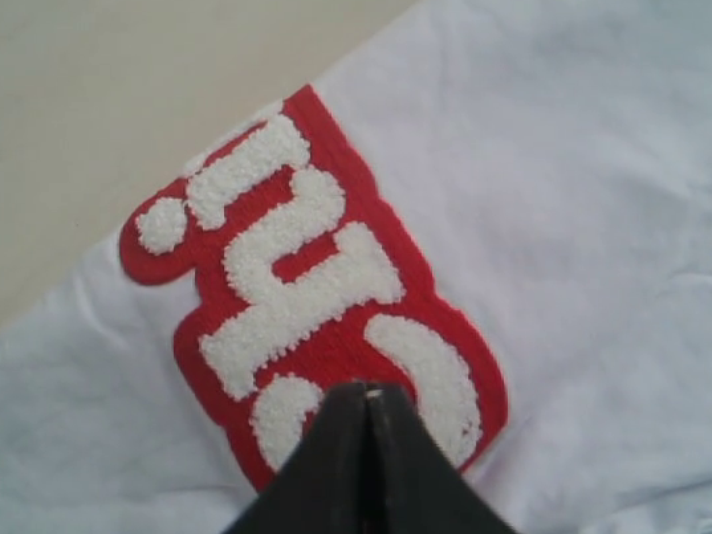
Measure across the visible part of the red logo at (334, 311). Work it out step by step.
True size ≈ 8.5 cm
Endpoints: (200, 402), (422, 253)
Apparent size = √((422 − 200)² + (402 − 253)²) = 267 px
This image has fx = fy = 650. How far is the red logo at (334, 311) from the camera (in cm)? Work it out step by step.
Depth = focal length × true size / apparent size = 650 × 8.5 / 267 = 20.7 cm
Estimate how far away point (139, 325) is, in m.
0.249
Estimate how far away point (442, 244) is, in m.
0.212
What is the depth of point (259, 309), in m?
0.205
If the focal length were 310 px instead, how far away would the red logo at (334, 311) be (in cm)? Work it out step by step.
Depth = focal length × true size / apparent size = 310 × 8.5 / 267 = 9.9 cm
